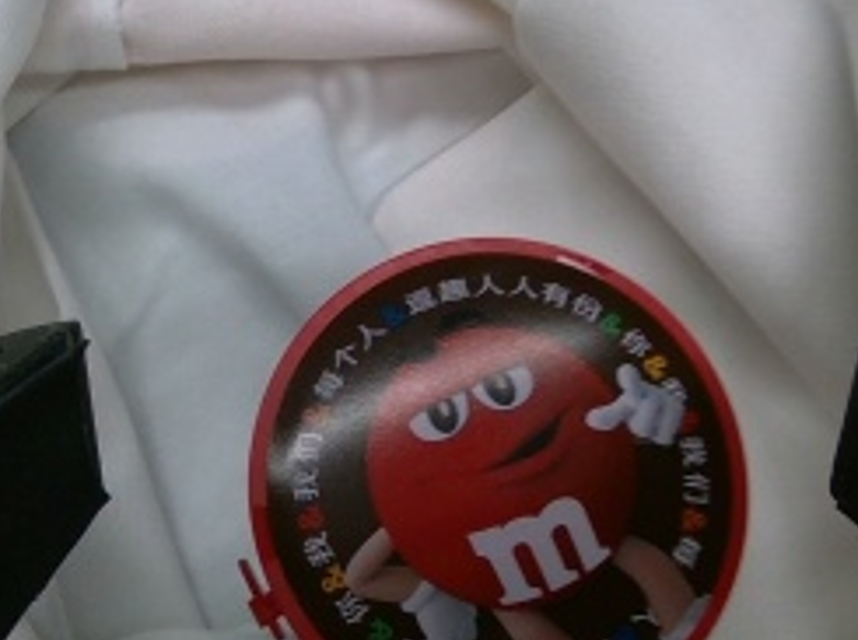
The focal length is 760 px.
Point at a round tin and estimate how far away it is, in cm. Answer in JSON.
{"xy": [502, 470], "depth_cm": 9.4}
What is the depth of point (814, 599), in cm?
14.8
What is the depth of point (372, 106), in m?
0.188
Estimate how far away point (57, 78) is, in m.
0.179
